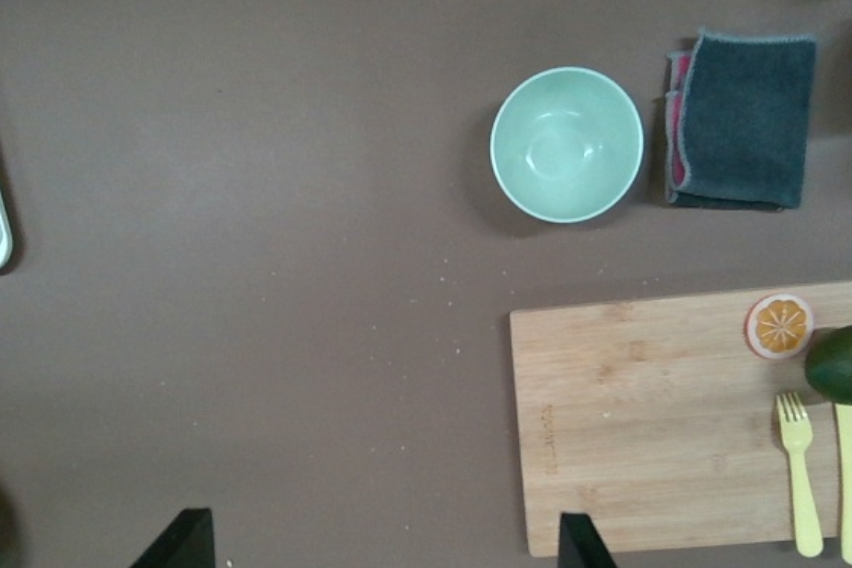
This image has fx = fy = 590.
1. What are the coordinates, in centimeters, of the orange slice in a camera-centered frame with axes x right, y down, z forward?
(30.4, 0.5, 50.3)
